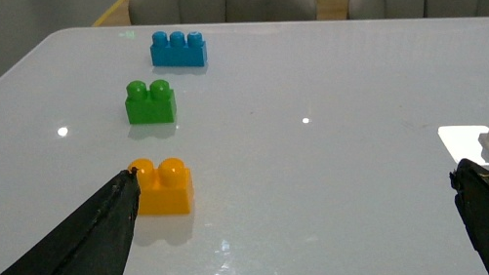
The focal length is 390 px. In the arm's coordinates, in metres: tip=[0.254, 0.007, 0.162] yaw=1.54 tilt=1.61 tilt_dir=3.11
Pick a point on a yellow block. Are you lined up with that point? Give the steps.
Yellow block: pixel (161, 186)
Where the gripper would land if lowered vertically: below the image
Error right in the image ≈ -0.093 m
Error up in the image ≈ 0.219 m
Image right, in the arm's axes = (cos(yaw), sin(yaw)) = (cos(1.54), sin(1.54)) = (0.031, 1.000)
Image up, in the arm's axes = (-sin(yaw), cos(yaw)) = (-1.000, 0.031)
Move = error right × image right + error up × image up = -0.093 × (0.031, 1.000) + 0.219 × (-1.000, 0.031) = (-0.222, -0.086) m
New position = tip + move = (0.254, 0.007) + (-0.222, -0.086) = (0.032, -0.079) m
Length of the move = √((-0.222)² + (-0.086)²) = 0.238 m
Lined up (within 0.02 m)? 0.238 ≥ 0.02, so no
